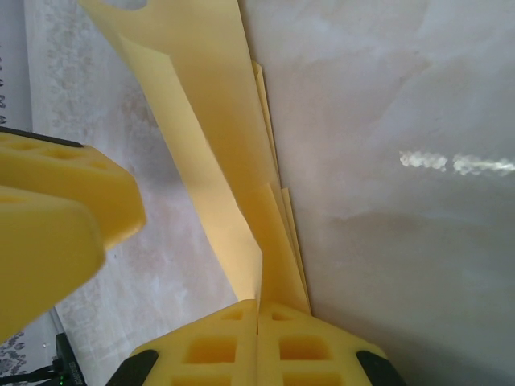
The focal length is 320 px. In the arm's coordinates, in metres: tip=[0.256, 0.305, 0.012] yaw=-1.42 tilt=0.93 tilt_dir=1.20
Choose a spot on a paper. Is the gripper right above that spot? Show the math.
Paper: pixel (185, 48)
Where the gripper would land: (271, 311)
Error right in the picture ≈ -0.021 m
Error up in the picture ≈ 0.081 m
Picture right, in the arm's axes = (cos(yaw), sin(yaw)) = (cos(-1.42), sin(-1.42)) = (0.150, -0.989)
Picture up, in the arm's axes = (-sin(yaw), cos(yaw)) = (0.989, 0.150)
Move = error right × picture right + error up × picture up = -0.021 × (0.150, -0.989) + 0.081 × (0.989, 0.150) = (0.077, 0.033) m
Target = tip + move = (0.256, 0.305) + (0.077, 0.033) = (0.333, 0.338) m
Length of the move = √(0.077² + 0.033²) = 0.084 m
Lined up (within 0.02 m)? 0.084 ≥ 0.02, so no
